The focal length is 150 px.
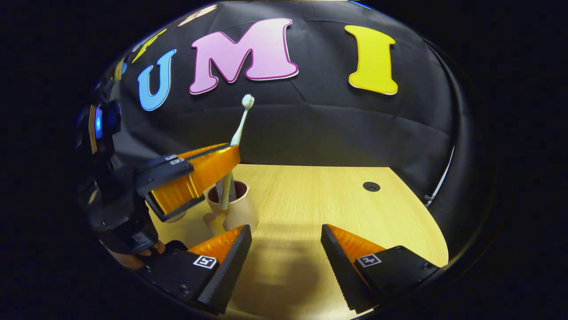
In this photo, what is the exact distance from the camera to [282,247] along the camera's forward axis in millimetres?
206

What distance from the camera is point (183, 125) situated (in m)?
0.453

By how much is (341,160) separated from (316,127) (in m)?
0.163

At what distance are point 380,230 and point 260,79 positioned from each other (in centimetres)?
51.2

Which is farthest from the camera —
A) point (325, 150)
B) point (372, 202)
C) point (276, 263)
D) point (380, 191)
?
point (325, 150)

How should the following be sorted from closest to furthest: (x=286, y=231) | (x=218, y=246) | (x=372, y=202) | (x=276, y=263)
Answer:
(x=218, y=246), (x=276, y=263), (x=286, y=231), (x=372, y=202)

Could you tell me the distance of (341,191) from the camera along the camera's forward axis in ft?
1.111

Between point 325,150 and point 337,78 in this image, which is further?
point 325,150

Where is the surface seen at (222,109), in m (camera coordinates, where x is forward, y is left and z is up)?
(0.405, 0.201, 0.202)

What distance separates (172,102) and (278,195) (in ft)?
1.847

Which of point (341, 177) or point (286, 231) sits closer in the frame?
point (286, 231)

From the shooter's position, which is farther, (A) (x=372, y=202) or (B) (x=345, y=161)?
(B) (x=345, y=161)

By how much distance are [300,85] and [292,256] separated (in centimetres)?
45.1

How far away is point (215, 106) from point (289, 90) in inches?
9.72

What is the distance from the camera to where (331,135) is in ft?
1.399

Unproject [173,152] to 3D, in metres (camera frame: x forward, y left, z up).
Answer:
(0.565, 0.565, 0.066)

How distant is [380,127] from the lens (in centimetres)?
38.2

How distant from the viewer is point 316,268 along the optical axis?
0.159 metres

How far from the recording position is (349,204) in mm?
290

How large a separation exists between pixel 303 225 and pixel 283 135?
31.1 cm

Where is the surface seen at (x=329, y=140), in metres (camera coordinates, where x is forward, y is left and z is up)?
(0.439, -0.143, 0.086)

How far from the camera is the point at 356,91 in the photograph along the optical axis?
1.091ft

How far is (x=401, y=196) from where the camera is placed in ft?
0.917
